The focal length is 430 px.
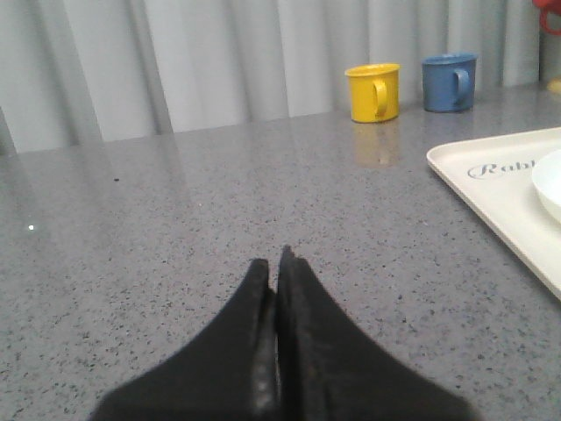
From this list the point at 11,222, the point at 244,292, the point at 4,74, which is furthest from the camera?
the point at 4,74

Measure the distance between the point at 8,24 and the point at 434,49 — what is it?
2.137 feet

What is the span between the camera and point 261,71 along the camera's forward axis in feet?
2.27

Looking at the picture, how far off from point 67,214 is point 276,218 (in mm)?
232

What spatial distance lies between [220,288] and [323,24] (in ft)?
1.67

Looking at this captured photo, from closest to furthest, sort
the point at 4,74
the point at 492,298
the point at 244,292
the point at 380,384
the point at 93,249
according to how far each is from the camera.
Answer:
the point at 380,384, the point at 244,292, the point at 492,298, the point at 93,249, the point at 4,74

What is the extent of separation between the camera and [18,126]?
704 mm

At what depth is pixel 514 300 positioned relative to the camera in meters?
0.23

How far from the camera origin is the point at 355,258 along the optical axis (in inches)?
11.44

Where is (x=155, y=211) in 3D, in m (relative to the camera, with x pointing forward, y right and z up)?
(0.420, -0.122, -0.020)

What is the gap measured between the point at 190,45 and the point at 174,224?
382 millimetres

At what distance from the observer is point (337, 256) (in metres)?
0.30

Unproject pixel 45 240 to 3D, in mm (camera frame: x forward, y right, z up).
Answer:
(393, -214, -45)

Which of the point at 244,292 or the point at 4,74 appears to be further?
the point at 4,74

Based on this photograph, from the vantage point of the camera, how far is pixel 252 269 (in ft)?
0.37

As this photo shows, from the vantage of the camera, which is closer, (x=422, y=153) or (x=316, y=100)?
(x=422, y=153)

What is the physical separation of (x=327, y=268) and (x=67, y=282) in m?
0.19

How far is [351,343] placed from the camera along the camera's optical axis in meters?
0.07

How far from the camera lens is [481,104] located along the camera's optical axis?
617 millimetres

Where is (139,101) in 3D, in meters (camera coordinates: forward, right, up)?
(0.702, -0.230, 0.146)

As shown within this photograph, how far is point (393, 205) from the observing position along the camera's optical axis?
1.168ft

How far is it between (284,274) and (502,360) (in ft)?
0.46
